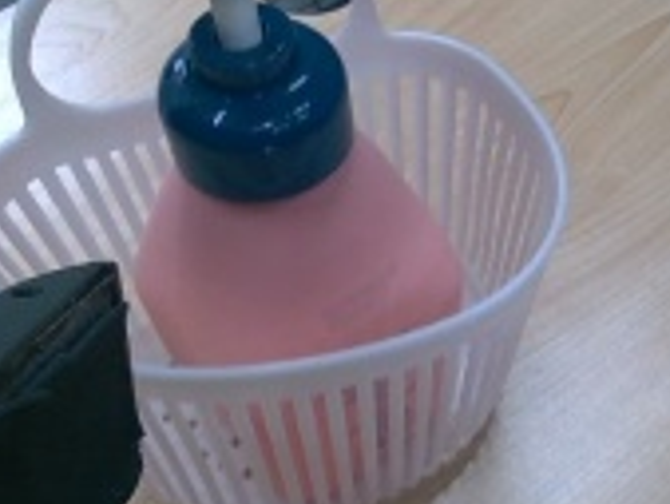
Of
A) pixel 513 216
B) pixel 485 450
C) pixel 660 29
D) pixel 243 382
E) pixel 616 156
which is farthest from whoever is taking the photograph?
pixel 660 29

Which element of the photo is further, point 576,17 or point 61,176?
point 576,17

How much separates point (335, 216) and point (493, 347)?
0.06m

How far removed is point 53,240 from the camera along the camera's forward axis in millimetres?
241

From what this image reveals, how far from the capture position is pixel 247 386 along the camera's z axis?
17.7 cm

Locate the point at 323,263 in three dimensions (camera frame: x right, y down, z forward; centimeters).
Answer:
(-0.2, 0.3, 18.2)

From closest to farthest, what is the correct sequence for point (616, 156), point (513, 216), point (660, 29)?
point (513, 216), point (616, 156), point (660, 29)

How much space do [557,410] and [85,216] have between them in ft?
0.50

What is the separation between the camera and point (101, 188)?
243 millimetres

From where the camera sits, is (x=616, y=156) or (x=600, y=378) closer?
(x=600, y=378)

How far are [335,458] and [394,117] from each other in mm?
98

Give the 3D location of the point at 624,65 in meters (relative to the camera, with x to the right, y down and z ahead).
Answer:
(0.123, -0.079, 0.360)

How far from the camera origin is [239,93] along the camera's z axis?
0.17m

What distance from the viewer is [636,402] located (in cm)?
26.2

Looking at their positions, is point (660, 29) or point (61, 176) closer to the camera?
point (61, 176)

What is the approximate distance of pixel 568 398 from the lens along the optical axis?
26.6cm

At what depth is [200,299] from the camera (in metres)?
0.19

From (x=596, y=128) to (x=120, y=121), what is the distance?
192 millimetres

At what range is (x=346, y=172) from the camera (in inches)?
7.11

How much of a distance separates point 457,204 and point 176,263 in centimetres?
9.6

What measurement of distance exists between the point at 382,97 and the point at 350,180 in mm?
70

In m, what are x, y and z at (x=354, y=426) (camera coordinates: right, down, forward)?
(0.005, 0.041, 0.201)

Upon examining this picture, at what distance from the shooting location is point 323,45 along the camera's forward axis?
0.569 feet
